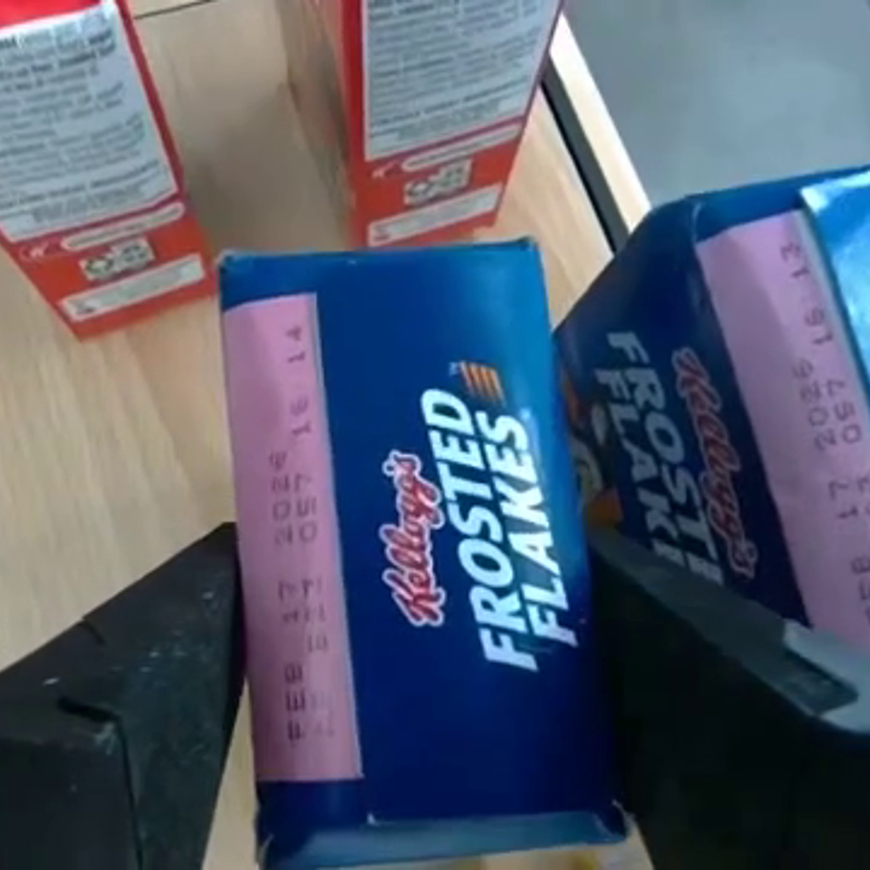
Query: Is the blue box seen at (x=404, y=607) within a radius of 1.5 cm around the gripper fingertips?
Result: No
